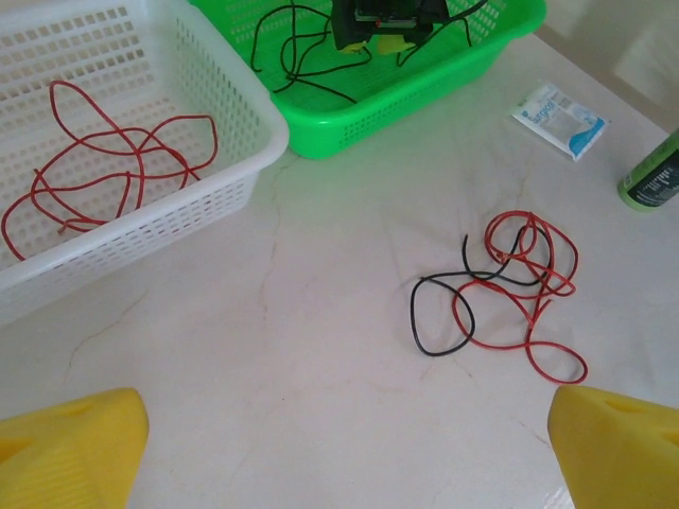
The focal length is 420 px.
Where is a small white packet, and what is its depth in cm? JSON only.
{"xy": [547, 111], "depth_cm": 52.1}
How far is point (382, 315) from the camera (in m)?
0.38
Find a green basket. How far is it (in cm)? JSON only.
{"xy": [326, 124], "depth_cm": 35.9}
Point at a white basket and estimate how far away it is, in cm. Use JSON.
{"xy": [152, 60], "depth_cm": 45.0}
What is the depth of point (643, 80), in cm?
58.7
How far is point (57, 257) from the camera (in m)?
0.27
